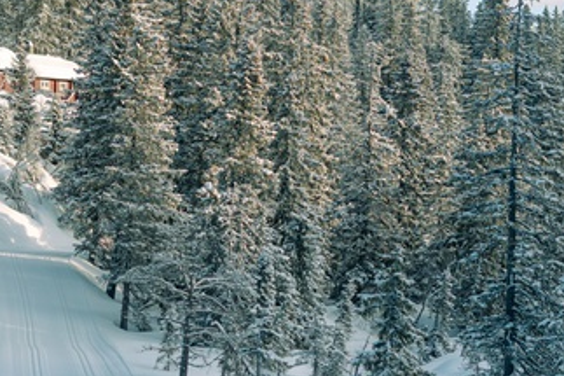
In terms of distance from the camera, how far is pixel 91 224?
40.4m

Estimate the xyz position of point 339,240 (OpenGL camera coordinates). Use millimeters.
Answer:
(3447, -3152, -48906)

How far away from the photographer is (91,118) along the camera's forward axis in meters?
41.4

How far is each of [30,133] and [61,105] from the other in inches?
179

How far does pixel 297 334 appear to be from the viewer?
3774 centimetres

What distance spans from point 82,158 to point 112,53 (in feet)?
18.3

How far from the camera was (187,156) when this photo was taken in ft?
149

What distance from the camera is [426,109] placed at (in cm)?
5834

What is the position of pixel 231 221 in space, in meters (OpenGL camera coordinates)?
(-2.14, -1.40, -34.18)

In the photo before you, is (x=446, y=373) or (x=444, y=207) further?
(x=444, y=207)

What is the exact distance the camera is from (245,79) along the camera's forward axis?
41317mm

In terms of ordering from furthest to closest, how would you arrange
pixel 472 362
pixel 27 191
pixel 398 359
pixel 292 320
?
pixel 27 191
pixel 292 320
pixel 472 362
pixel 398 359

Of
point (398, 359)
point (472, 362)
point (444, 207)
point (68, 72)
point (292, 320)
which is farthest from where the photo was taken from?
point (68, 72)

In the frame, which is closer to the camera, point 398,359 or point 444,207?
point 398,359

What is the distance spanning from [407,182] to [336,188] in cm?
534

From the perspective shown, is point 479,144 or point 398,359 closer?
point 398,359

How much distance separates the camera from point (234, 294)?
3355 cm

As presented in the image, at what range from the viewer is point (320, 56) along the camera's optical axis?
58488mm

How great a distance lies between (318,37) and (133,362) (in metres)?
50.8

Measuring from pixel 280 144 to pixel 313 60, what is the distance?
11.0 metres

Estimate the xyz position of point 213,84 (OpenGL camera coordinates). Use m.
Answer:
(-3.91, 5.89, -46.58)

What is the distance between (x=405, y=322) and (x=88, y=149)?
869 inches

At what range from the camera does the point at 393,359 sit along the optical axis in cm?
2467
